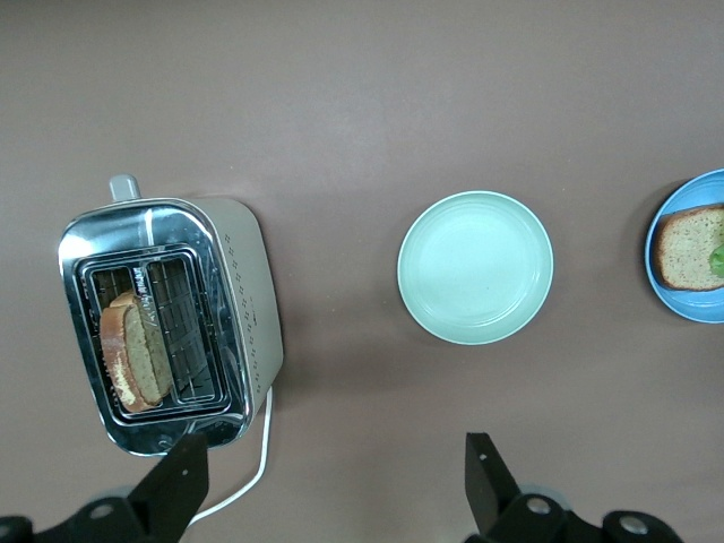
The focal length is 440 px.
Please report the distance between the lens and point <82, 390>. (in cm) 61.3 centimetres
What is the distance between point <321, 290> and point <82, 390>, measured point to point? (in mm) 371 millimetres
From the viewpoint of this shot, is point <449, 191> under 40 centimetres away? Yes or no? No
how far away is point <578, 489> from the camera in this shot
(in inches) 25.0 inches
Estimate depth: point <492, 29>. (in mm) 529 millimetres
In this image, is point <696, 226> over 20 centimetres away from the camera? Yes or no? Yes
